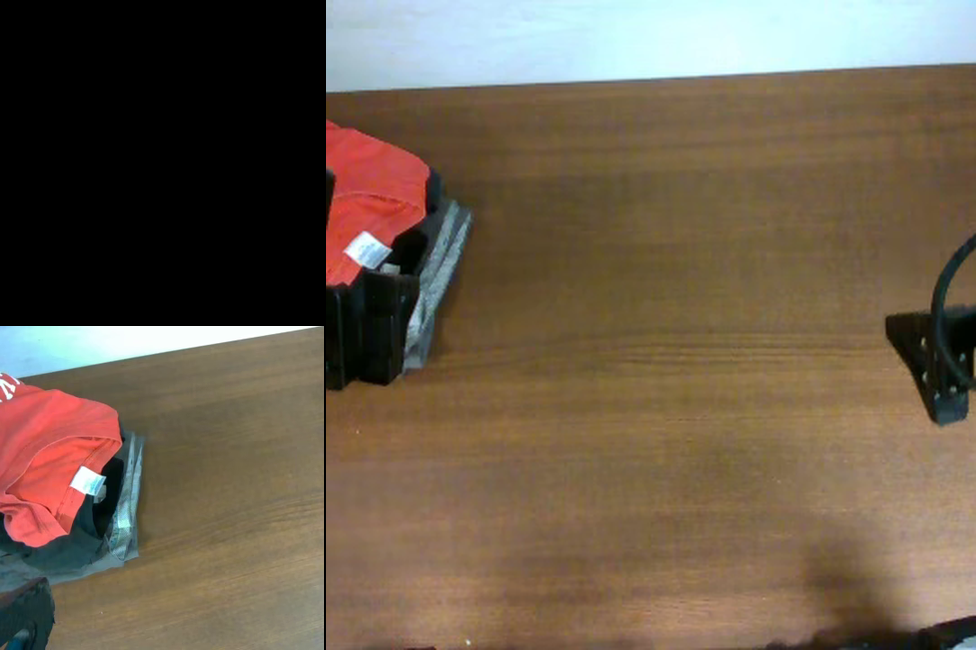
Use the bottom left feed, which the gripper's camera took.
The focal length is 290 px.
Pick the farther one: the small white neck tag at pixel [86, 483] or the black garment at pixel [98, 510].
The black garment.
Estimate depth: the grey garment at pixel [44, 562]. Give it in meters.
Around 0.406 meters.
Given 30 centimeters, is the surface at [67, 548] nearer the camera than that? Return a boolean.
False
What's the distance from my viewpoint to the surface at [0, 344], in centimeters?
Around 55.9 centimeters.
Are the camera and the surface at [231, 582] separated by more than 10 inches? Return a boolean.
True
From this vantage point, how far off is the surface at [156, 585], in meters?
Around 0.469 meters.
